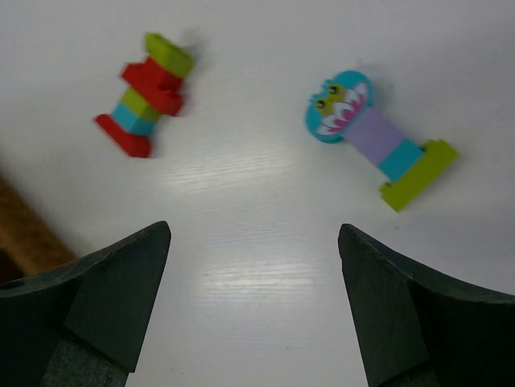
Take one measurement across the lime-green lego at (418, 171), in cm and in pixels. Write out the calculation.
Real size ≈ 6.3 cm
Opposite edges: (387, 203), (448, 143)
Apparent size = √((448 - 387)² + (203 - 143)²) = 86 px
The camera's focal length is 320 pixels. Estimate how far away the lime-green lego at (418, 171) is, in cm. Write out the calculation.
Depth = focal length · real size / apparent size = 320 · 6.3 / 86 = 23.4 cm
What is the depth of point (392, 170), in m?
0.249
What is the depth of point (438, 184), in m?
0.268
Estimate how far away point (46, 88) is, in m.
0.401
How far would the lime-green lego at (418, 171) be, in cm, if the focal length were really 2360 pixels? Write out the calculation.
Depth = focal length · real size / apparent size = 2360 · 6.3 / 86 = 172.9 cm
